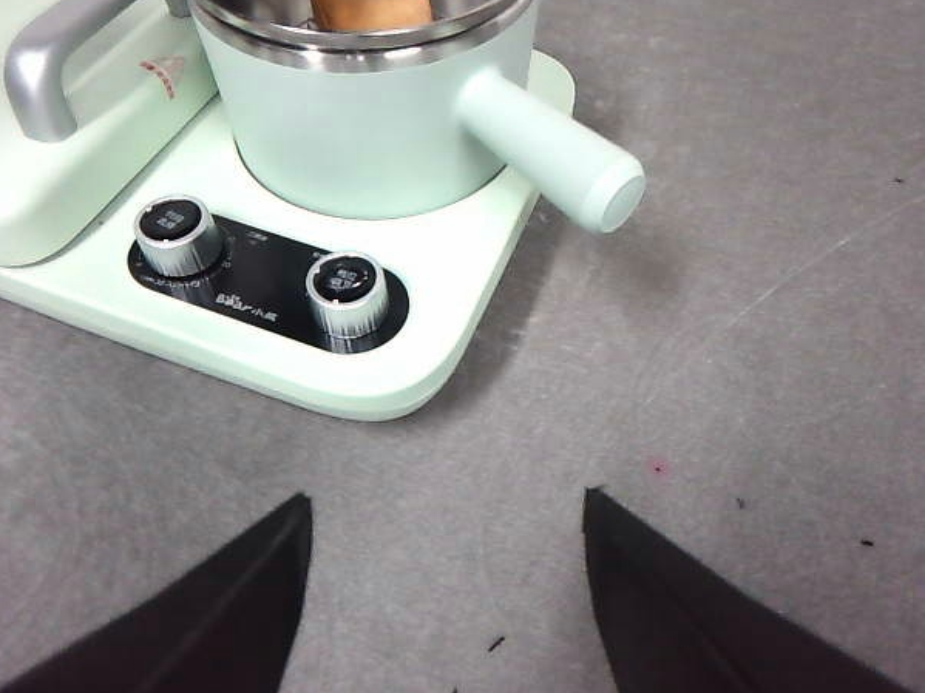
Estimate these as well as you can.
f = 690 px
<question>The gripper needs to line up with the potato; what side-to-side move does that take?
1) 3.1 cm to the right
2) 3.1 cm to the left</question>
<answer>2)</answer>
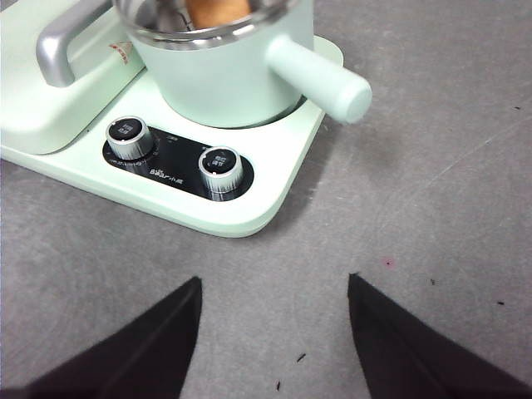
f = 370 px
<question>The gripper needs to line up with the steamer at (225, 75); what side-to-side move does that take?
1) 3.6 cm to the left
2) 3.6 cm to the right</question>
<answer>1)</answer>
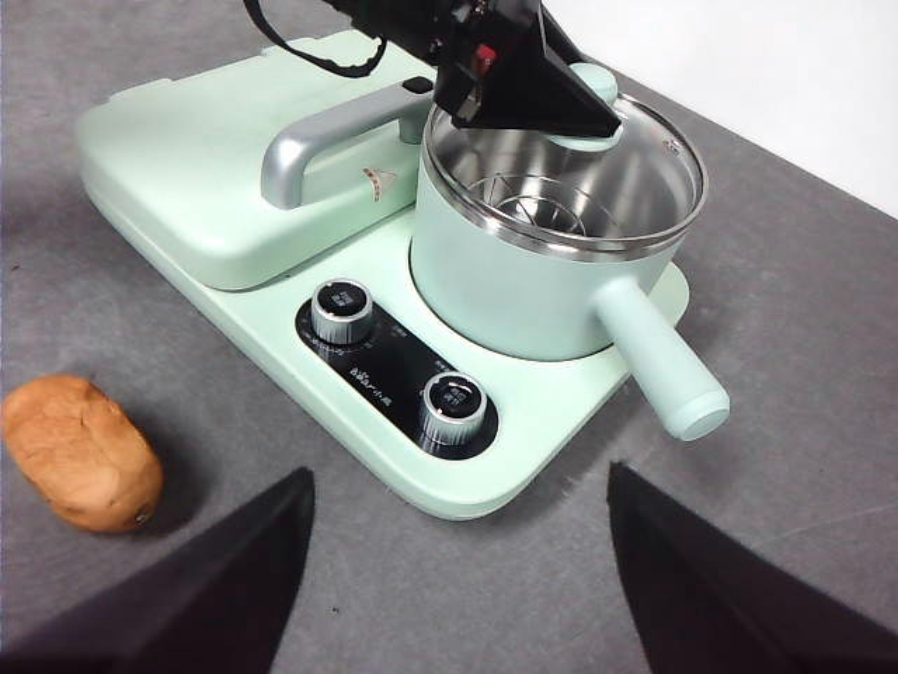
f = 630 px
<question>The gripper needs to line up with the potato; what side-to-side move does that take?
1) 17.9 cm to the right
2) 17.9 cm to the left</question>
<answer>2)</answer>
